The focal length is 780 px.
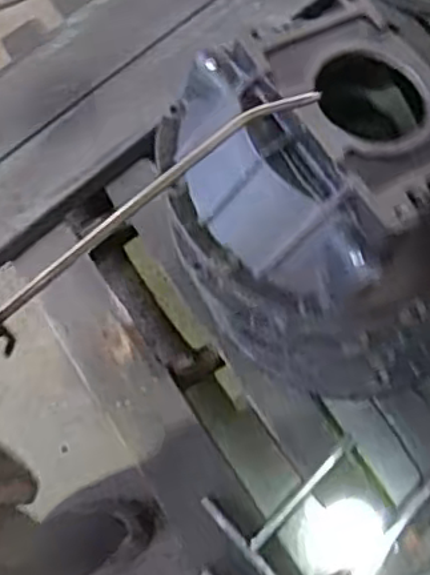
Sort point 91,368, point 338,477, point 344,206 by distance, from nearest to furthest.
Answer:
point 344,206
point 338,477
point 91,368

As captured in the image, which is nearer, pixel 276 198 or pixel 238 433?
pixel 276 198

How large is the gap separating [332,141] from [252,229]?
0.117 metres

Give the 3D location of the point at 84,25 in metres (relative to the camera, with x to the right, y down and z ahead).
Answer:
(-0.215, -0.429, 1.250)

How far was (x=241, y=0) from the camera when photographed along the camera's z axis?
1.216 m

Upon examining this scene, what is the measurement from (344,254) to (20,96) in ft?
2.384

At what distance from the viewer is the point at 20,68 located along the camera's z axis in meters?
1.247

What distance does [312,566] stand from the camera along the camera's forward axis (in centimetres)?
107.2

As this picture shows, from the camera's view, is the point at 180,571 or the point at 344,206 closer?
the point at 344,206

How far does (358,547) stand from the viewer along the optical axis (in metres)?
1.101

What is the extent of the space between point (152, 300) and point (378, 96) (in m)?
0.566

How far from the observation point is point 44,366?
4.046 feet

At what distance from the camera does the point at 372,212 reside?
0.691 m

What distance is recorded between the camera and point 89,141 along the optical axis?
1206mm

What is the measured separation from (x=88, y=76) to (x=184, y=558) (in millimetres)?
730

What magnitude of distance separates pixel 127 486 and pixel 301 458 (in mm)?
255

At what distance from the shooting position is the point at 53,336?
1225 mm

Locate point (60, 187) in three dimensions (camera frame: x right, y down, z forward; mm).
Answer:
(-236, -154, 1185)

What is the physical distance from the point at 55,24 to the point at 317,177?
0.746 meters

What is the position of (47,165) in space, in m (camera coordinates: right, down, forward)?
(-0.259, -0.188, 1.195)

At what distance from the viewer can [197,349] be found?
3.839 feet

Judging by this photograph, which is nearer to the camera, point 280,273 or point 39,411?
point 280,273

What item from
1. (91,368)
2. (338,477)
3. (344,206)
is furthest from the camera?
(91,368)
